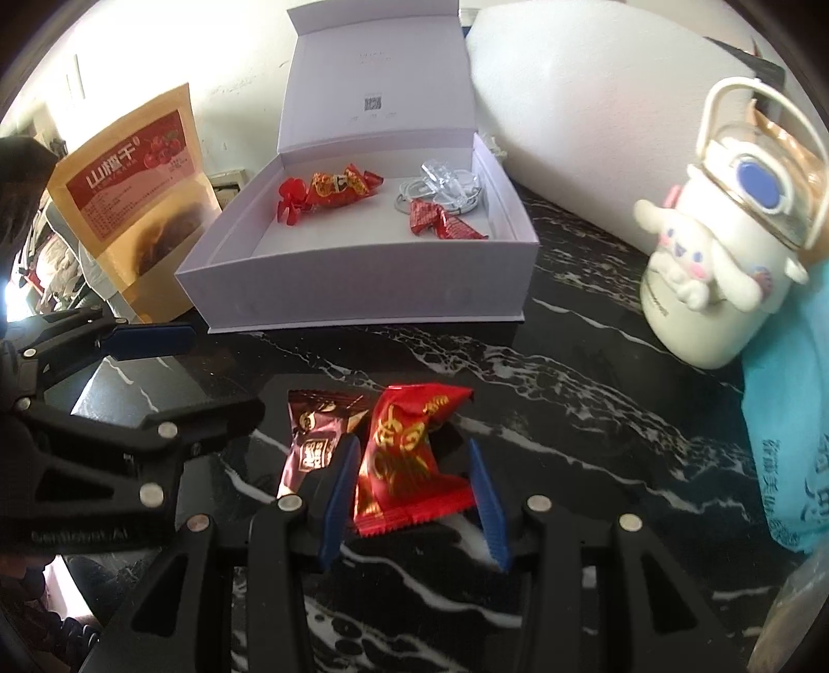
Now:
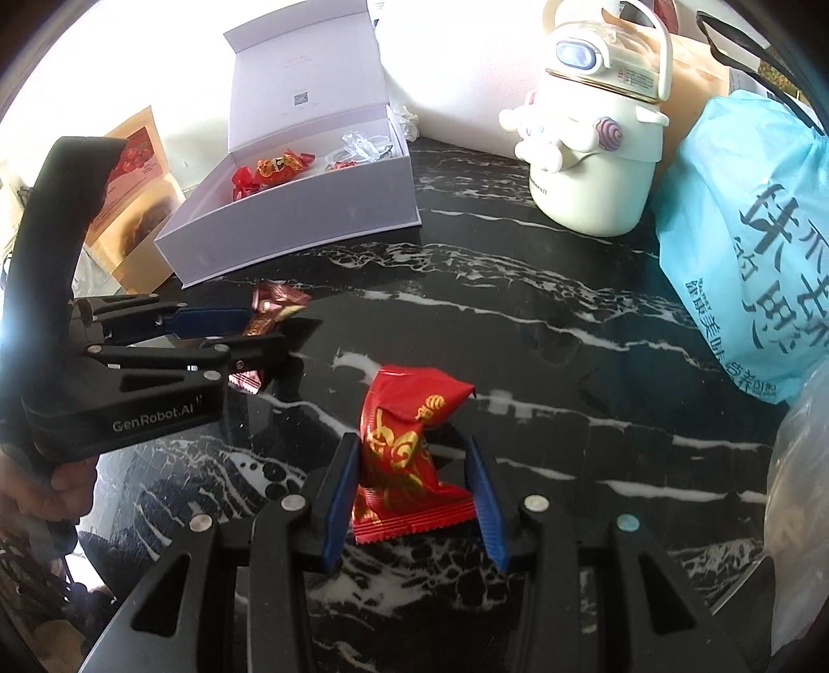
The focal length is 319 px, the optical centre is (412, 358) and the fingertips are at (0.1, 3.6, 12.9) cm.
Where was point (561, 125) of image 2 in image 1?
[718, 259]
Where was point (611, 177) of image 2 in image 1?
[738, 321]
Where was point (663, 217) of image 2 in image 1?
[755, 350]
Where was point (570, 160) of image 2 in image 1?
[711, 298]
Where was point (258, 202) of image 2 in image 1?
[328, 258]
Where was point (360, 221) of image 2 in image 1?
[455, 305]
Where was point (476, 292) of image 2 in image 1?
[584, 438]
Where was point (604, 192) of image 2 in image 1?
[726, 333]
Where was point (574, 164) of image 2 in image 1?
[713, 302]
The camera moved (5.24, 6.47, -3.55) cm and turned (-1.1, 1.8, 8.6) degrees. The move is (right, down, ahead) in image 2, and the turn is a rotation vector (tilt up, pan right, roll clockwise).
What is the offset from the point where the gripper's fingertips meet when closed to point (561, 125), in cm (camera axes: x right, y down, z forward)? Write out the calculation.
Match in image 1: (718, 259)
Lens distortion: too large to triangulate
Depth by eye ≈ 13.1 cm
Right of the camera ≈ 8.6 cm
Down from the camera ≈ -13.3 cm
Offset = (right, down, depth) − fingertips = (8.6, -13.3, 13.1) − (0.1, 3.6, 12.9) = (8.5, -16.9, 0.2) cm
Between the fingers? no
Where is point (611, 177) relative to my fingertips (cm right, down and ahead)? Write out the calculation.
Match in image 1: (738, 321)
Lens distortion: too large to triangulate
Depth by eye ≈ 14.9 cm
Right of the camera ≈ 12.6 cm
Down from the camera ≈ -11.5 cm
Offset = (right, down, depth) − fingertips = (12.6, -11.5, 14.9) − (0.1, 3.6, 12.9) = (12.5, -15.1, 2.0) cm
Between the fingers? no
